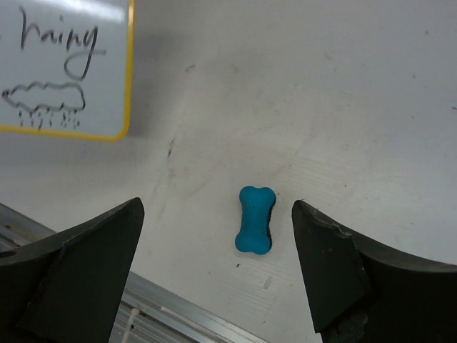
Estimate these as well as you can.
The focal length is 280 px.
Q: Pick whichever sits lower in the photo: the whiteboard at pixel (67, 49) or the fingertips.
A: the fingertips
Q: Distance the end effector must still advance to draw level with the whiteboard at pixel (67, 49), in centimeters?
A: 17.3
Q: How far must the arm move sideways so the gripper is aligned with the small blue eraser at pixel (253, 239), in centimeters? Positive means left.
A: -3.2
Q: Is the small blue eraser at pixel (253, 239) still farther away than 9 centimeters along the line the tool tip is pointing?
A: no
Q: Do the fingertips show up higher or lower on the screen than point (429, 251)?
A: higher
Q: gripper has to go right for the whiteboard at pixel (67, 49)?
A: no
